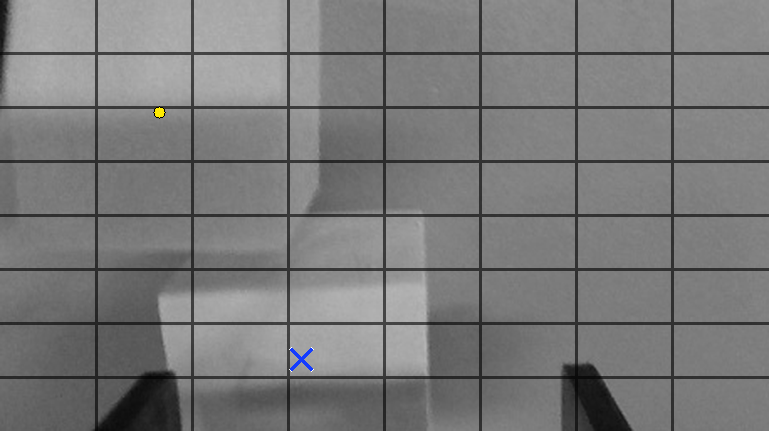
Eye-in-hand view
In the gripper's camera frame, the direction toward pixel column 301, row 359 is up.
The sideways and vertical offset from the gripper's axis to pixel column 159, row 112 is 0.05 metres to the left and 0.07 metres up.
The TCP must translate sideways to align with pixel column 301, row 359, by 0.02 metres to the left.
